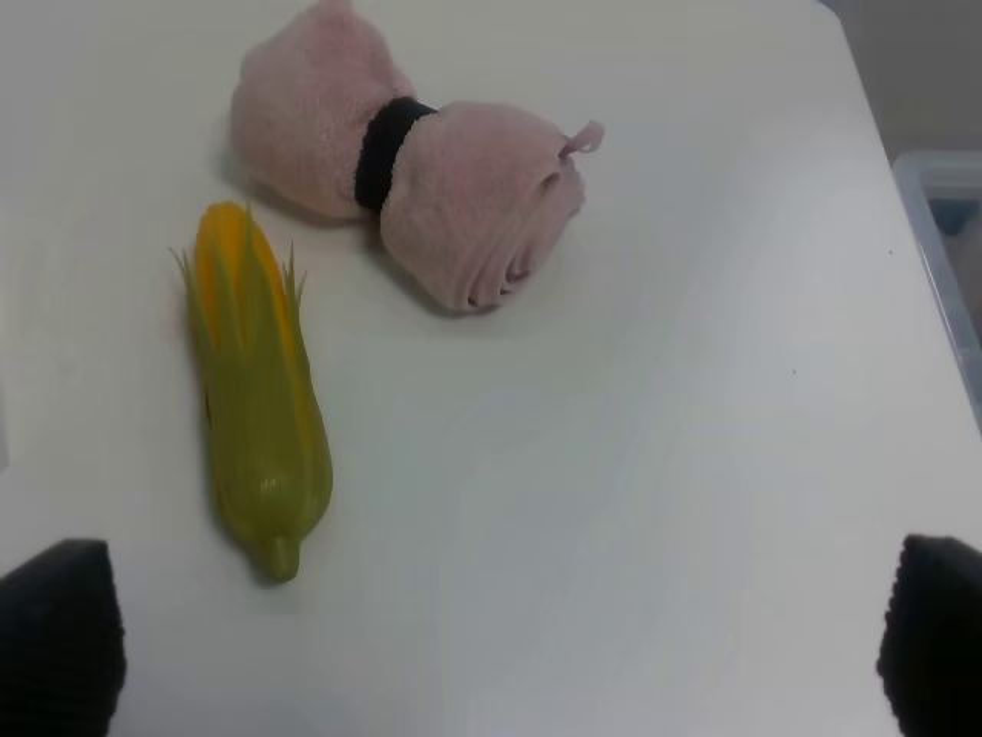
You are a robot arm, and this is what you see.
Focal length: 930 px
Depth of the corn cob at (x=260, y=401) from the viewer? 15.3 inches
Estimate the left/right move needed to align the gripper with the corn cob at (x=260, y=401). Left 3.6 inches
